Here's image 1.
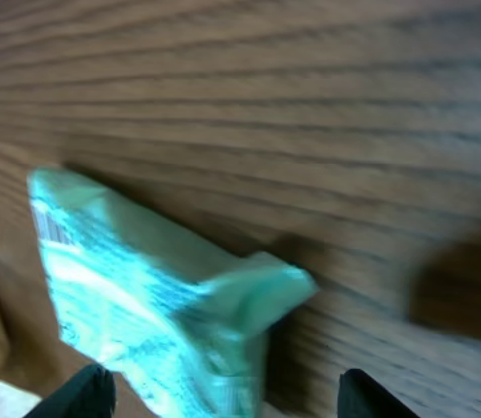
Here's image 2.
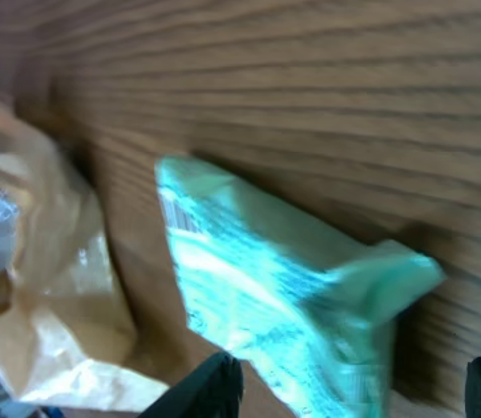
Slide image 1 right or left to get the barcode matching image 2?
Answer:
right
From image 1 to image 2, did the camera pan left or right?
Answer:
left
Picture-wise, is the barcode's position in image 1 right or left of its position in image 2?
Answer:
left
